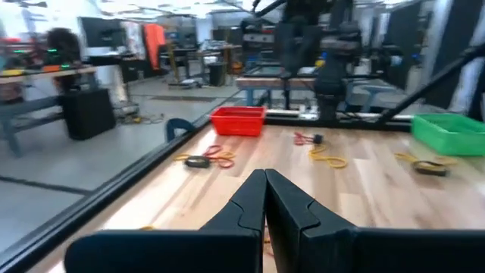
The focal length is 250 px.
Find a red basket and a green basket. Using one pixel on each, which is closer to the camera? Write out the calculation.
Red basket: at (236, 120), depth ~ 66.0 cm
Green basket: at (452, 141), depth ~ 51.2 cm
Compare the depths: 51.2 < 66.0
Answer: green basket
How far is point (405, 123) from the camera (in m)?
0.68
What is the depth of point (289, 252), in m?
0.07
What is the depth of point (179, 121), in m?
0.69
